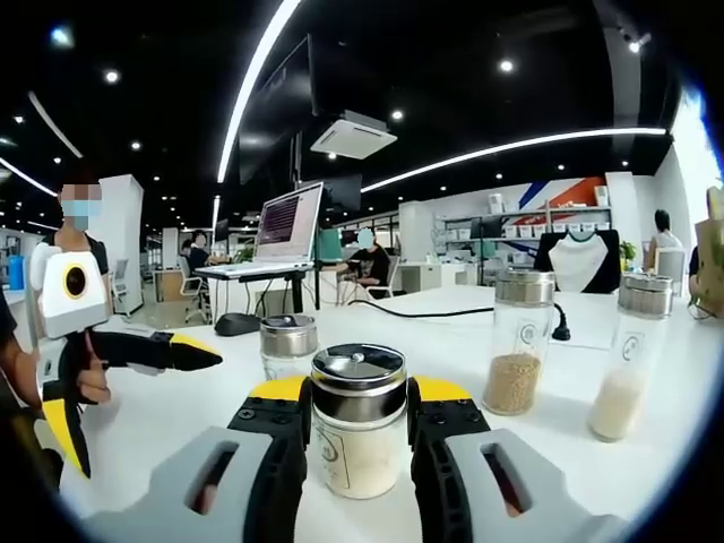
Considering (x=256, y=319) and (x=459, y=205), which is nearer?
(x=256, y=319)

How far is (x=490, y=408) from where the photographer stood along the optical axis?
16.0 centimetres

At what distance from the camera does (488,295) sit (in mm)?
721

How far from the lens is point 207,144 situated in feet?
9.57

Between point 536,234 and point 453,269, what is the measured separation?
216.5 cm

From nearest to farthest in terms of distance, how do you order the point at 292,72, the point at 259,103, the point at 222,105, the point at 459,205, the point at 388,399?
the point at 388,399, the point at 292,72, the point at 259,103, the point at 222,105, the point at 459,205

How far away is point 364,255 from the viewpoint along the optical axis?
2.58 meters

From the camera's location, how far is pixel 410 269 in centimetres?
377.2

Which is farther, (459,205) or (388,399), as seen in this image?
(459,205)

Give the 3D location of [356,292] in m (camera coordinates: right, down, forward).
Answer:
(-0.022, 0.205, 2.315)

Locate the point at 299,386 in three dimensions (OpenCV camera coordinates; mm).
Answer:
(-25, 49, 91)

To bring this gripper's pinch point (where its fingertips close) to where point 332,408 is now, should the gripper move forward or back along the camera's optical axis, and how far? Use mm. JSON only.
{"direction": "back", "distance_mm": 39}

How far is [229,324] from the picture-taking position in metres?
0.38

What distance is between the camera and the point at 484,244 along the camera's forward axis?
3.27 m

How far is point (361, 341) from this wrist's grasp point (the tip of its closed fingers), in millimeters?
257

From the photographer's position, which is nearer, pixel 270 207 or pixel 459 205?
pixel 270 207

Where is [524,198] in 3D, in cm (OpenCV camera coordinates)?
(345.0, -152.0, 396.4)

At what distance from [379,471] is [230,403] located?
0.17 metres

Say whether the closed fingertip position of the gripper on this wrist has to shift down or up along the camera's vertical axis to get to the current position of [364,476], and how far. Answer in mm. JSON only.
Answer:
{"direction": "down", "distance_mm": 47}

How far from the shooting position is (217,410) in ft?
0.54

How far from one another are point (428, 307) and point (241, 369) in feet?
1.60

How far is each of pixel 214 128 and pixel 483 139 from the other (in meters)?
4.25

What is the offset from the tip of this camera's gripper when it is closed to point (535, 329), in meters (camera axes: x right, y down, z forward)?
(0.120, -0.012, 0.011)

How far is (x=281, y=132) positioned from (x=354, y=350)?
0.70 m

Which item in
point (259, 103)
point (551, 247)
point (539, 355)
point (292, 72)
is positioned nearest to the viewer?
point (539, 355)

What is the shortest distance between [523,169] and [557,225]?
143.7cm

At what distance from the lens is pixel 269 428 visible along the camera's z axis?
60 millimetres
